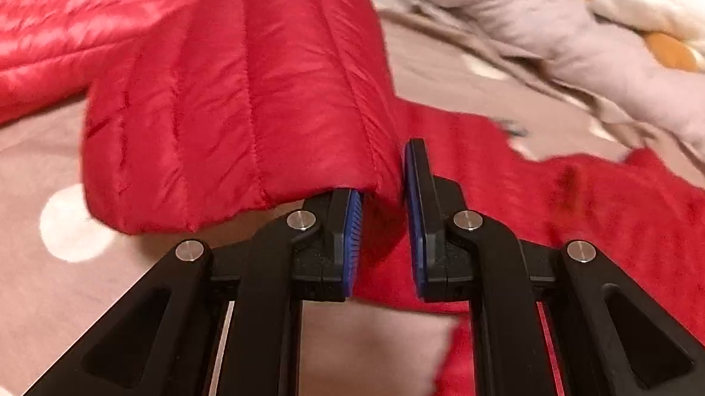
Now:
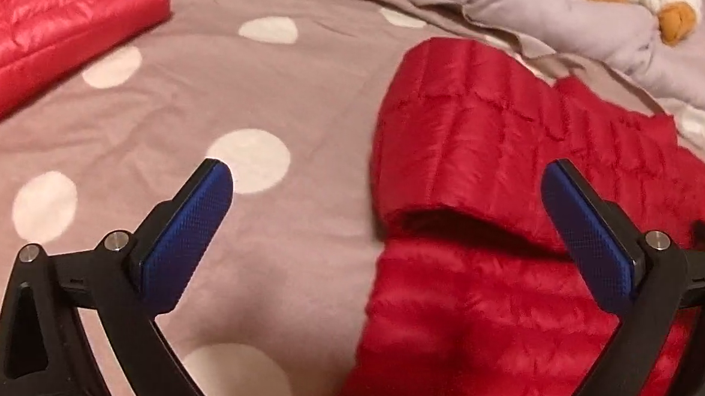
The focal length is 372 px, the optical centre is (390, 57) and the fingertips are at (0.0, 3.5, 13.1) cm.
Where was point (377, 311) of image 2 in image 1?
[447, 383]
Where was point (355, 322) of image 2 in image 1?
[417, 389]
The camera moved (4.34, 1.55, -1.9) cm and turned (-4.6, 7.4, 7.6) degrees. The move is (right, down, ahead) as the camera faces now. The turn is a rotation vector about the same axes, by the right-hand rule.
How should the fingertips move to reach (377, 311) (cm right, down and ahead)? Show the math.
In image 1: (447, 383)
Lens distortion: too large to triangulate
Depth by eye ~ 18.6 cm
Right of the camera ~ -0.8 cm
Down from the camera ~ 15.4 cm
Offset = (right, down, depth) - fingertips = (-0.8, 15.4, 18.6) - (0.0, 3.5, 13.1) = (-0.8, 11.9, 5.5) cm
Would the fingertips close on that exact spot? no
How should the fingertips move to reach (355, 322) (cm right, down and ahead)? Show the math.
In image 1: (417, 389)
Lens distortion: too large to triangulate
Depth by eye ~ 19.0 cm
Right of the camera ~ -2.2 cm
Down from the camera ~ 16.7 cm
Offset = (right, down, depth) - fingertips = (-2.2, 16.7, 19.0) - (0.0, 3.5, 13.1) = (-2.2, 13.2, 5.9) cm
Would the fingertips close on that exact spot? no
